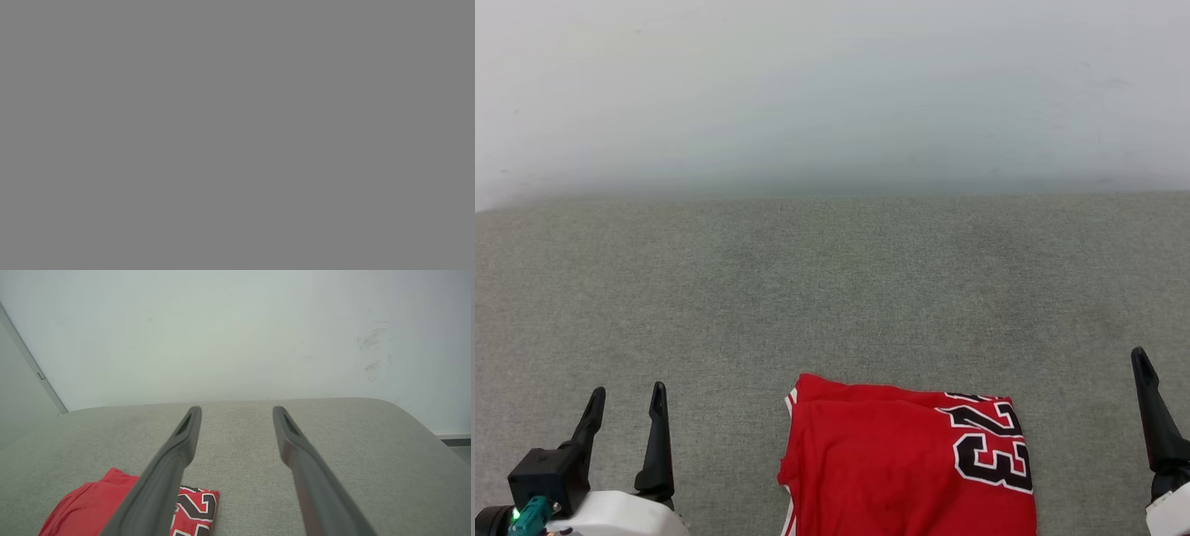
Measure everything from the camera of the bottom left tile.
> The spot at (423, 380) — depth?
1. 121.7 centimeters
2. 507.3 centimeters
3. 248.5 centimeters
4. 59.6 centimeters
4
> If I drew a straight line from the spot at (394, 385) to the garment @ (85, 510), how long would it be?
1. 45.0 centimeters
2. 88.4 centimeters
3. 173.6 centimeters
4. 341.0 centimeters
2
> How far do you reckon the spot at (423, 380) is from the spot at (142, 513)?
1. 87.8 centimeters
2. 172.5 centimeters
1
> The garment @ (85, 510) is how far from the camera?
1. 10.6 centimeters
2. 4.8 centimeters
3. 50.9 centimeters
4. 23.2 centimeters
4
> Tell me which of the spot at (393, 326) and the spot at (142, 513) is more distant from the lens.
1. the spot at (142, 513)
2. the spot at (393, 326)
2
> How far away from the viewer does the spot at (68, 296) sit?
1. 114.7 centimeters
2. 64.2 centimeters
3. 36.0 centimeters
2
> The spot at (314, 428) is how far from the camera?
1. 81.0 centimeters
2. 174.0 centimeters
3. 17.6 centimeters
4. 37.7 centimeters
4
